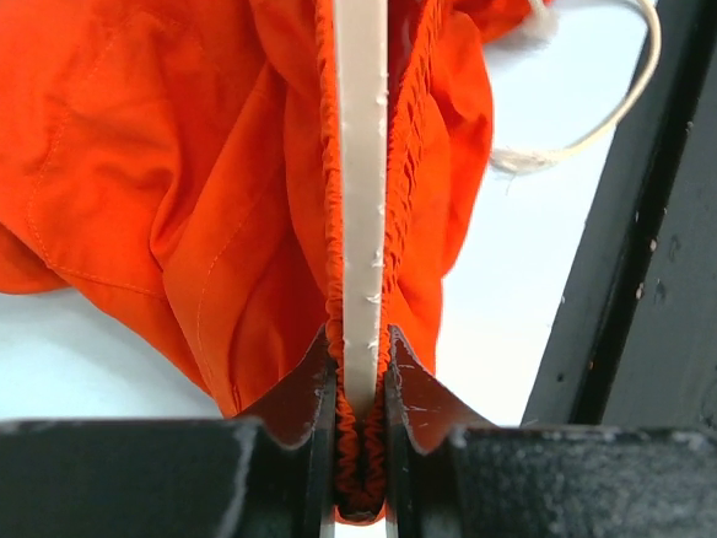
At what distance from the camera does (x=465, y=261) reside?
0.264m

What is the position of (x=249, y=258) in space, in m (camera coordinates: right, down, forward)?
(-0.044, -0.004, 0.196)

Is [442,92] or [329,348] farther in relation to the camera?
[442,92]

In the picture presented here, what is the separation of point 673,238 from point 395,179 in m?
0.214

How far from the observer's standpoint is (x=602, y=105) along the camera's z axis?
28.3 centimetres

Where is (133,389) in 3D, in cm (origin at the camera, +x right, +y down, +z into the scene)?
(-11.4, 6.1, 24.3)

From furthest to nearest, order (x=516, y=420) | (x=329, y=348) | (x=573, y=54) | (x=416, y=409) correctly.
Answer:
1. (x=573, y=54)
2. (x=516, y=420)
3. (x=329, y=348)
4. (x=416, y=409)

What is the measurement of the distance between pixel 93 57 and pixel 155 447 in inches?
8.68

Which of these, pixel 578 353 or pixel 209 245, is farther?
pixel 578 353

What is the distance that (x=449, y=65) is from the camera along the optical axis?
233 millimetres

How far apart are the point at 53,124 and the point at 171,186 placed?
5.1cm

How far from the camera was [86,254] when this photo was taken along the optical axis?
0.714ft

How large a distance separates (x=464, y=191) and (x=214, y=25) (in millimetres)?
136

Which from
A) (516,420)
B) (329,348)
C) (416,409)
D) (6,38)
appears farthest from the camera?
(516,420)

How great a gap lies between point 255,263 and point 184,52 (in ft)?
0.335

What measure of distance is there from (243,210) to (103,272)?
0.075 metres

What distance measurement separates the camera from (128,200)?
0.222 m

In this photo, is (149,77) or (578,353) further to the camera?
(578,353)

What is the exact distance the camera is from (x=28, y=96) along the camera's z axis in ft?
0.647

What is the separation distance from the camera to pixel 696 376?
0.264 metres

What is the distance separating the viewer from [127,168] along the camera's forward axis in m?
0.219

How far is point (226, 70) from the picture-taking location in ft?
0.704

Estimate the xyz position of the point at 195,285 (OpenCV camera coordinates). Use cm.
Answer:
(-6.6, 0.7, 19.6)
